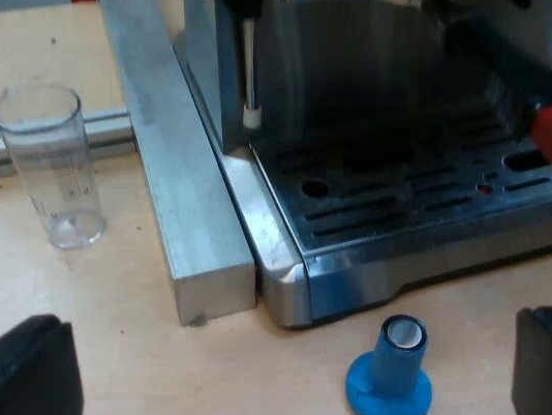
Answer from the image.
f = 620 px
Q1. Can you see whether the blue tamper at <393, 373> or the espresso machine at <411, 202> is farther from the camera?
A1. espresso machine

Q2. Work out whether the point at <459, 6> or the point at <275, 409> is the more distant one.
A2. point at <275, 409>

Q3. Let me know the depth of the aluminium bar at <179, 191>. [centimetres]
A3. 43.0

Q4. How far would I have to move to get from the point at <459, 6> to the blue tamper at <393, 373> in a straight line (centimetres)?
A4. 19.3

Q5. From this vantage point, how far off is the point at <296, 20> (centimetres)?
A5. 39.4

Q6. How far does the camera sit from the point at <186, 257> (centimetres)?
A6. 38.9

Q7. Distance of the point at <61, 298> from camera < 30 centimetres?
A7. Nope

